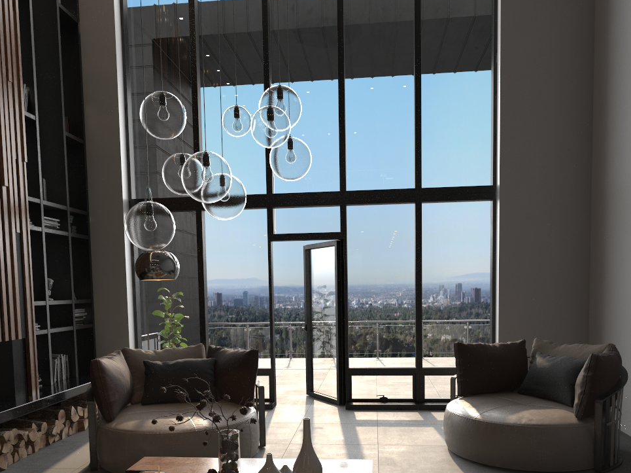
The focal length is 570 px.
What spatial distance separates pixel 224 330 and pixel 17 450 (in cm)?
276

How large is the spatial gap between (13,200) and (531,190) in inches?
204

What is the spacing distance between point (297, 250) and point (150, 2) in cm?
1769

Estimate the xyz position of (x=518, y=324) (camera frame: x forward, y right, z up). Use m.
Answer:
(6.27, 2.25, -0.97)

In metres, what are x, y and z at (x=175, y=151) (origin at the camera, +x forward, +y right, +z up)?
(7.12, -1.68, 1.00)

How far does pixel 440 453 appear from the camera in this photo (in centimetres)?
461

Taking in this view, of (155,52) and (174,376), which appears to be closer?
(174,376)

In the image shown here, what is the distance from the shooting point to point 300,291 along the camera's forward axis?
24.5 m

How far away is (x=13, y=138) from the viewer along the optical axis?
5288 mm

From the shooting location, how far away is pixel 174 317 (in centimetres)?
695

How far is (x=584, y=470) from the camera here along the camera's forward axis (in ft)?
13.4

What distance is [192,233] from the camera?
7.01m

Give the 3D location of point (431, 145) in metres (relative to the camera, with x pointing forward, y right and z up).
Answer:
(6.81, 1.33, 1.02)

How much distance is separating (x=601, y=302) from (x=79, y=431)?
5.52 meters

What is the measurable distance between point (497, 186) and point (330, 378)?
2.94m

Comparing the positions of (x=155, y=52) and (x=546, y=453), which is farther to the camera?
(x=155, y=52)

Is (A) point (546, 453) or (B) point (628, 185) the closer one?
(A) point (546, 453)

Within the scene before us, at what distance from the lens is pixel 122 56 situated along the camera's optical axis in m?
7.17

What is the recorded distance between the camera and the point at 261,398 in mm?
4884

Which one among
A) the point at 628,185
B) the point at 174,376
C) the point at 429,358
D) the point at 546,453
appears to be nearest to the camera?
the point at 546,453

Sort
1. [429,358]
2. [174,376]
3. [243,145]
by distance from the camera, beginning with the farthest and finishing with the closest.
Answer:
[243,145] > [429,358] > [174,376]

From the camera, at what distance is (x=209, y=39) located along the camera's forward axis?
7.19 metres

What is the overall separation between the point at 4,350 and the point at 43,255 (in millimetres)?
1215
